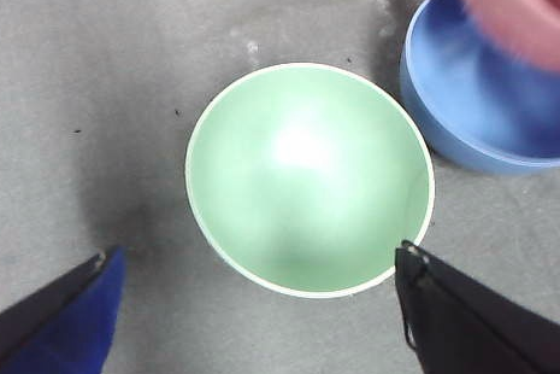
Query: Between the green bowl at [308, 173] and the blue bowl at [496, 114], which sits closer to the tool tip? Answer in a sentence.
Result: It's the green bowl that's closer.
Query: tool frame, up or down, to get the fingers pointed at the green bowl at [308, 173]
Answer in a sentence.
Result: It's down.
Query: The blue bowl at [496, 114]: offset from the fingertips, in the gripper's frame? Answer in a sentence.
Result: The gripper should go 0.181 m right, 0.050 m down and 0.291 m forward.
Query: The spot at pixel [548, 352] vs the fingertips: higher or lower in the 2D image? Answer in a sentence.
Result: The spot at pixel [548, 352] is lower in the 2D image.
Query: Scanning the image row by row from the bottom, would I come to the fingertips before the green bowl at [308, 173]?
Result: Yes.
